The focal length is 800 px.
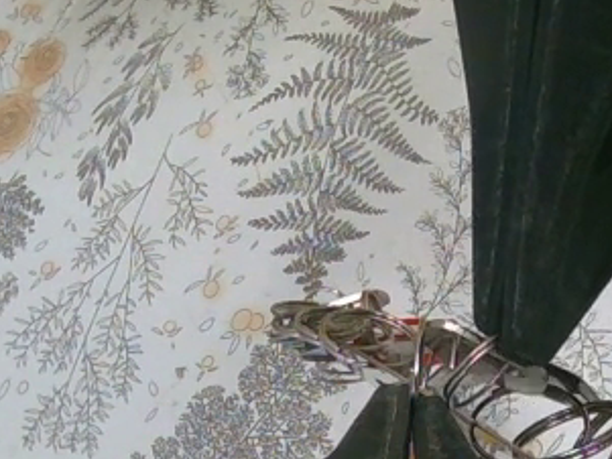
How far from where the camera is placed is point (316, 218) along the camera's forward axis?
38.2 centimetres

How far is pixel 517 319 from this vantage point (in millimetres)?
120

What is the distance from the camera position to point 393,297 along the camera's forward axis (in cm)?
35.2

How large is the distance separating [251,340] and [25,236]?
0.149 m

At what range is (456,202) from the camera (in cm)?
35.8

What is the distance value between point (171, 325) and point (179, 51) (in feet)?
0.509

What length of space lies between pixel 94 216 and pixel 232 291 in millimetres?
95

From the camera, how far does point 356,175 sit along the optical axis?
0.382m

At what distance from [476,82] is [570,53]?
1.6 cm

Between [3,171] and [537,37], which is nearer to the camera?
[537,37]

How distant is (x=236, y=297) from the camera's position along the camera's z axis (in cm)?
38.1

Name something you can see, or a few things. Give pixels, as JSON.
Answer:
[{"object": "keyring", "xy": [574, 437]}]

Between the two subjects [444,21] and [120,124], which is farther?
[120,124]

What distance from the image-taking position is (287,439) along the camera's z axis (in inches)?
13.55

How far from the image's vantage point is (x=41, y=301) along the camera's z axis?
423 mm

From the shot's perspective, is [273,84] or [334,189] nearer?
[334,189]

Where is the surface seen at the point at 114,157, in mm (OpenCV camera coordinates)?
(-98, -37, 442)

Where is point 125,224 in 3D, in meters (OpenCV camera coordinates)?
(-0.090, -0.002, 0.422)
